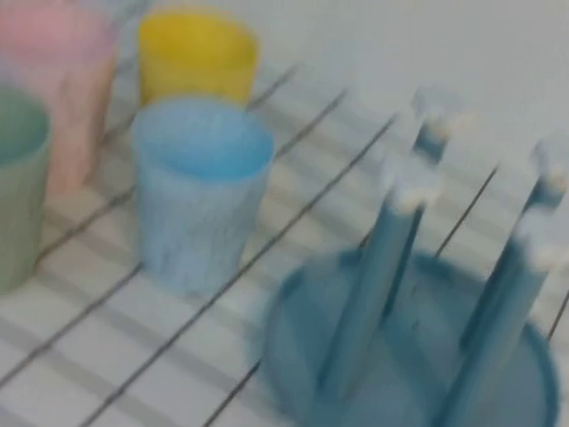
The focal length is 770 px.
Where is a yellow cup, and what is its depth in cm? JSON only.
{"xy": [195, 50], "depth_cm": 49.8}
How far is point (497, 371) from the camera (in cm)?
39.0
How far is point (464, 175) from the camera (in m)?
0.609
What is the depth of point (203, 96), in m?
0.443
